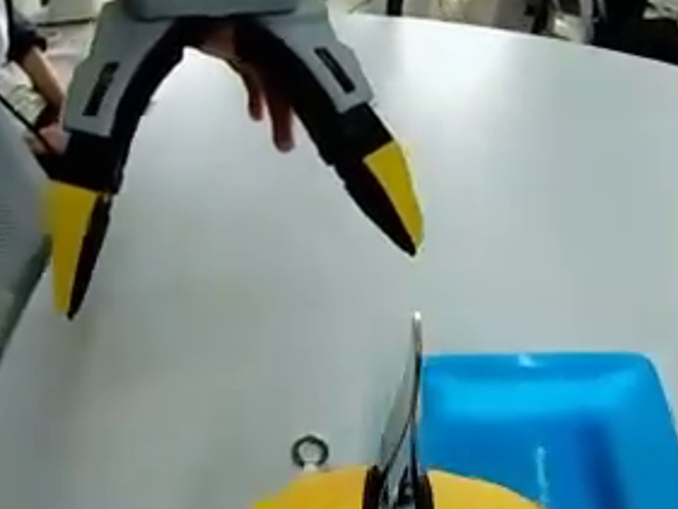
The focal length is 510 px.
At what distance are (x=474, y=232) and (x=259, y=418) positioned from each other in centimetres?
20.7

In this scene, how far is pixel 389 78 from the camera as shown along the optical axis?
552 millimetres

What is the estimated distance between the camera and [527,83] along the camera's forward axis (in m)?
0.568

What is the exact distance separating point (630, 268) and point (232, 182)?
0.321 meters

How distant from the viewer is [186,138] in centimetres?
45.0

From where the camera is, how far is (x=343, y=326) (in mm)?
305

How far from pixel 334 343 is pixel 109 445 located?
142 mm

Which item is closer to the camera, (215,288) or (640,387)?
(640,387)

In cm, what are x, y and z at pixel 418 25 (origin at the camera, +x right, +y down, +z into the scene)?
(11.1, -33.9, 69.3)

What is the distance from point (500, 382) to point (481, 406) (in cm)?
2.0

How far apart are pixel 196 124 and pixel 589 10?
2.154m

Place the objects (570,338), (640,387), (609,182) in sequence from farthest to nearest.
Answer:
(609,182), (570,338), (640,387)

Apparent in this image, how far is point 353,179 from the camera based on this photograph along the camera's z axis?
0.747 ft

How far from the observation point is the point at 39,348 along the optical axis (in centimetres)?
28.1

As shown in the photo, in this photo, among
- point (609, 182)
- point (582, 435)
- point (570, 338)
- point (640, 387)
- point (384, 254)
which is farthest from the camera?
point (609, 182)

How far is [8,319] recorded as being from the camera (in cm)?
31.5

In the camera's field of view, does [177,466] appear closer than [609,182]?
Yes

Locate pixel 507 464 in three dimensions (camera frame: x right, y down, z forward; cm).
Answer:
(8.4, 11.0, 23.7)

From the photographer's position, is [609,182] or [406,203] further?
[609,182]

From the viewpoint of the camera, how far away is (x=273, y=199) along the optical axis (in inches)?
15.34

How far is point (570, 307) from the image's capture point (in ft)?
1.039

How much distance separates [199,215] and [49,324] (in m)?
0.138

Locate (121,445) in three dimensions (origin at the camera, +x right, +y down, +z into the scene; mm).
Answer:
(-118, 101, 243)
